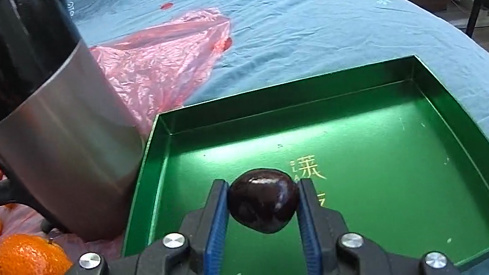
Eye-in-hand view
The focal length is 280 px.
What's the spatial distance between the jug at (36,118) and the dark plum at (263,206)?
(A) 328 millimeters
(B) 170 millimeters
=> B
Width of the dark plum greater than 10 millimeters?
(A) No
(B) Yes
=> B
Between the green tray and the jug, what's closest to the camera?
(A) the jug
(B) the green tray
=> A
